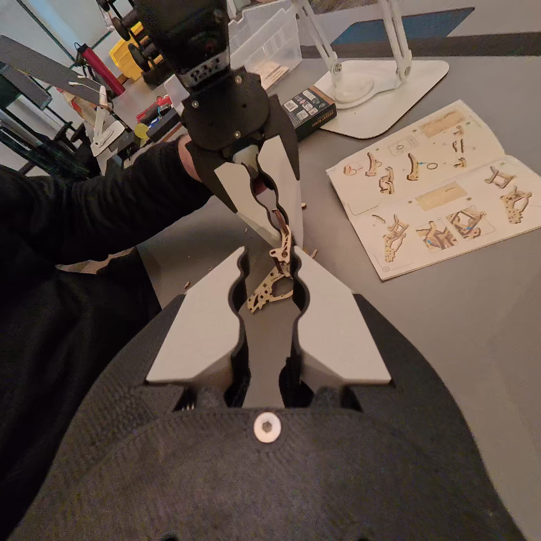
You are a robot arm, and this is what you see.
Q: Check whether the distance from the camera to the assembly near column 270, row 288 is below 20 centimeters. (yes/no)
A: no
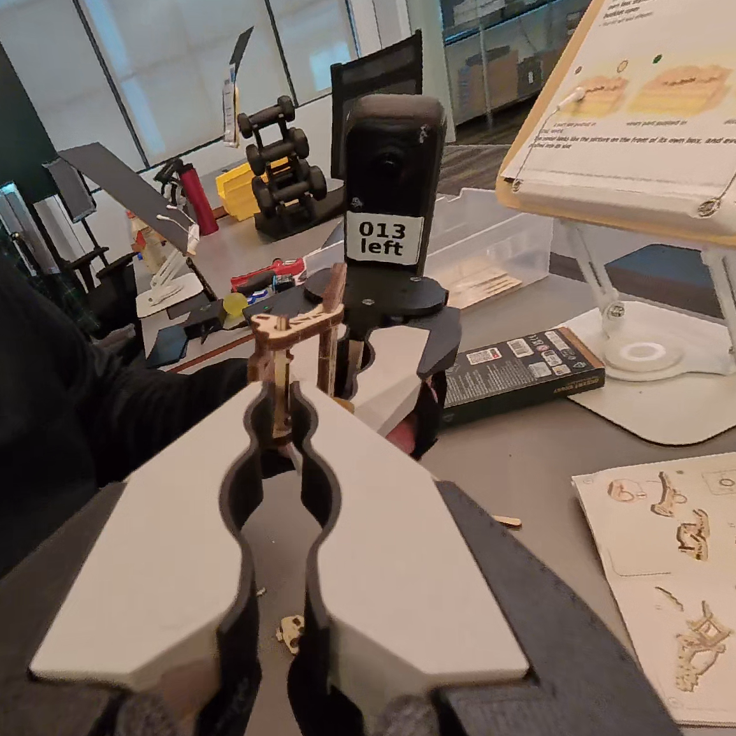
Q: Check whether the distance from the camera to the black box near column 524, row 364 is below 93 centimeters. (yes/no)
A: yes
